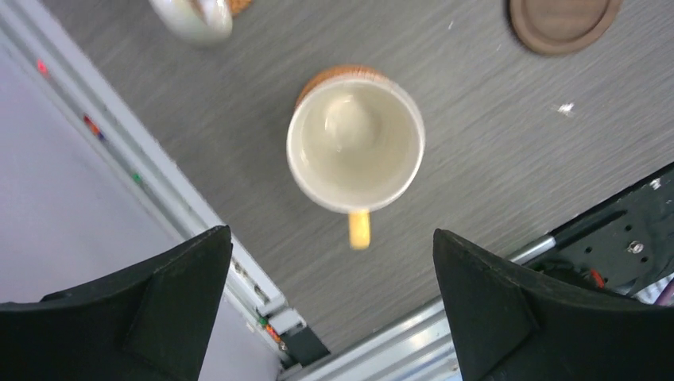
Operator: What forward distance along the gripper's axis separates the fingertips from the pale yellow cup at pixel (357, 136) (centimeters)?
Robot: Around 15.3 centimeters forward.
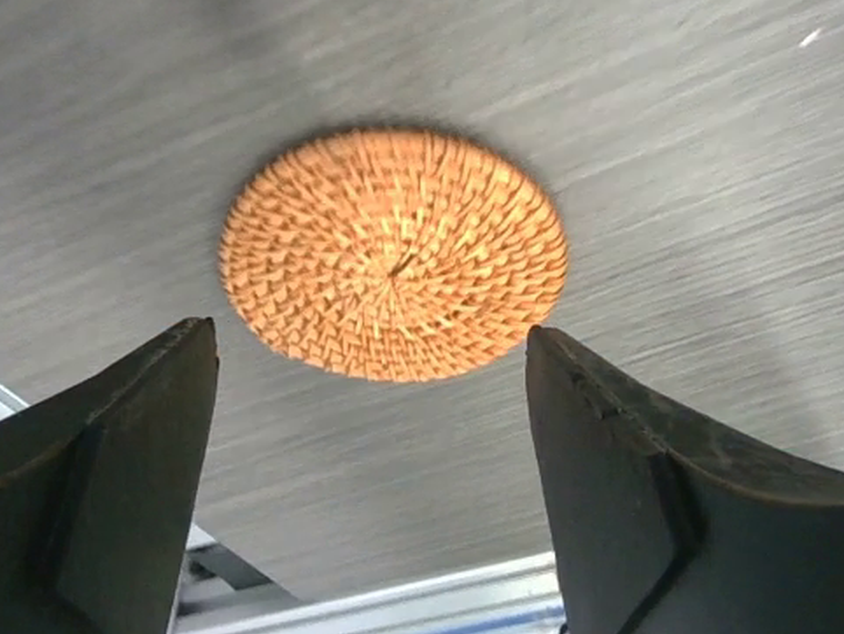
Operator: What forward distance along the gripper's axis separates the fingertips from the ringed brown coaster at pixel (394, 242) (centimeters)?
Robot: Around 5.6 centimeters forward.
